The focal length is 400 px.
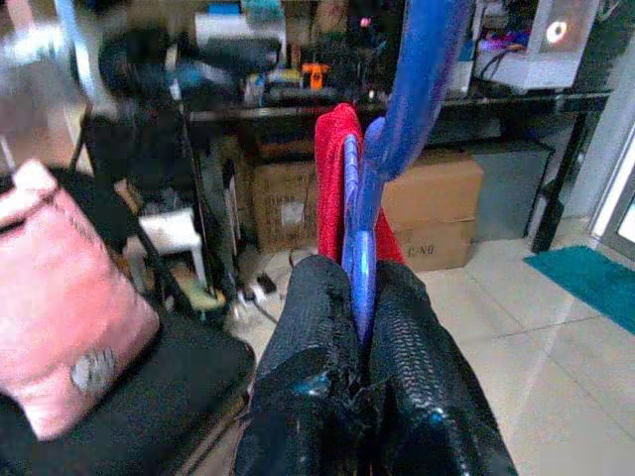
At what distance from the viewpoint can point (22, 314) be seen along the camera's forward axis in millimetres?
599

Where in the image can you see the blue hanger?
(397, 149)

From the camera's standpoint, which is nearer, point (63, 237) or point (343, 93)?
point (63, 237)

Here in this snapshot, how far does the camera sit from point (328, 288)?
0.244ft

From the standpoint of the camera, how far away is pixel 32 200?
64.9cm

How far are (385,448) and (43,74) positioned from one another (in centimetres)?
35.0

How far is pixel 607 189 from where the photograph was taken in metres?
1.676

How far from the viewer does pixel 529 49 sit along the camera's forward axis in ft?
4.154

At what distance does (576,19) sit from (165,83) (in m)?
1.435

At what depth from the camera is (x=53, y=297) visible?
2.062 ft

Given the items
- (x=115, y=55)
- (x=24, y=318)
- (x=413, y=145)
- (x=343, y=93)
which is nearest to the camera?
(x=413, y=145)

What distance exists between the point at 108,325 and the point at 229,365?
0.760ft

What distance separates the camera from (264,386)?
6.2 cm

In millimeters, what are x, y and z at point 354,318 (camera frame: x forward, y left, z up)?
(72, -7, -15)

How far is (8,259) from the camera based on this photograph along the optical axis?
23.38 inches

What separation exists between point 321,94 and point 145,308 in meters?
0.835

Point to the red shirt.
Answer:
(332, 182)

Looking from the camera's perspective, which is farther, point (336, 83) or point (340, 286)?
point (336, 83)

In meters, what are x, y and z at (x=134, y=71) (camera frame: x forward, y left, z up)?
(0.271, 0.124, 0.113)
